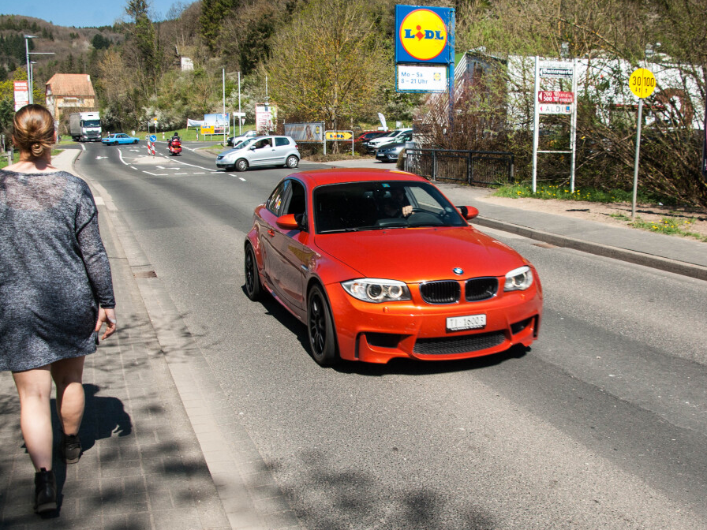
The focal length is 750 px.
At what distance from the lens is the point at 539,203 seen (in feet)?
58.9

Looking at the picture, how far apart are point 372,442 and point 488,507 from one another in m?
1.03

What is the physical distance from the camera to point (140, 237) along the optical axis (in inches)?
562

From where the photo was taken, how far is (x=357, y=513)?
3735 mm

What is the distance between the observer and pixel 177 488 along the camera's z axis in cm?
388

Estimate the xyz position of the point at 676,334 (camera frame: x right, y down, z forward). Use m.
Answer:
(3.07, 0.66, 6.96)

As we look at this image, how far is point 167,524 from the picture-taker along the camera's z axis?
352 cm

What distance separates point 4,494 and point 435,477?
2.22m

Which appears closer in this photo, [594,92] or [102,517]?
[102,517]

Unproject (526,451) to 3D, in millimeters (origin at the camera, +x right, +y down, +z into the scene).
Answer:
(1036, 1116, 4418)

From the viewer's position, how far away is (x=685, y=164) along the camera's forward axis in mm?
15528

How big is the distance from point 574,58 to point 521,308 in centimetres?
1331

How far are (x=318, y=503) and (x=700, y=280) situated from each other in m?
7.57

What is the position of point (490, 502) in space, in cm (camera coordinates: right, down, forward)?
(70, 122, 380)

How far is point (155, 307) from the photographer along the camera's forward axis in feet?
27.2

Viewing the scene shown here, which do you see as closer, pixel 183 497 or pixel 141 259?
pixel 183 497

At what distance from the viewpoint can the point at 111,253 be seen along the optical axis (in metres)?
12.2

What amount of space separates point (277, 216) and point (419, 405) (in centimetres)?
323

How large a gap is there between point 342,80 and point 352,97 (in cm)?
137

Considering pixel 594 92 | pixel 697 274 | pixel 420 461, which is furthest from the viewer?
pixel 594 92

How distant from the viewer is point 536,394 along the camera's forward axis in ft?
17.6

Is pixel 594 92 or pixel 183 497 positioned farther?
pixel 594 92

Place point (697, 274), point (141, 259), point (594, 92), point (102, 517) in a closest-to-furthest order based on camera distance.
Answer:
point (102, 517), point (697, 274), point (141, 259), point (594, 92)
